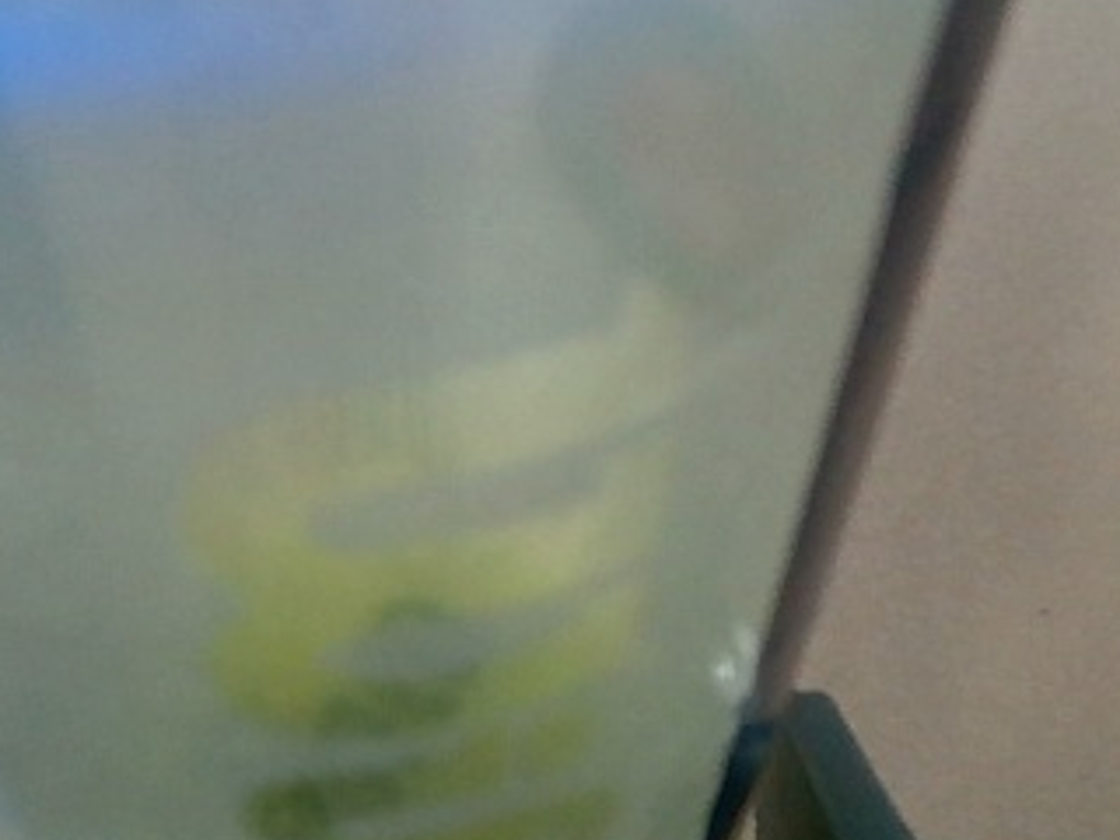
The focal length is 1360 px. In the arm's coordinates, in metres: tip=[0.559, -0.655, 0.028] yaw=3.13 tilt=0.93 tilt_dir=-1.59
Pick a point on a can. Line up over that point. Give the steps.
Can: pixel (302, 288)
Where the gripper would land: (363, 776)
Offset right in the image ≈ -0.009 m
Offset up in the image ≈ 0.058 m
Image right, in the arm's axes = (cos(yaw), sin(yaw)) = (cos(3.13), sin(3.13)) = (-1.000, 0.012)
Image up, in the arm's axes = (-sin(yaw), cos(yaw)) = (-0.012, -1.000)
Move = offset right · image right + offset up · image up = -0.009 · (-1.000, 0.012) + 0.058 · (-0.012, -1.000) = (0.008, -0.058) m
Target = tip + move = (0.559, -0.655) + (0.008, -0.058) = (0.567, -0.713) m
Length of the move = √(0.008² + (-0.058)²) = 0.059 m
Already lined up (within 0.02 m)? 0.059 ≥ 0.02, so no
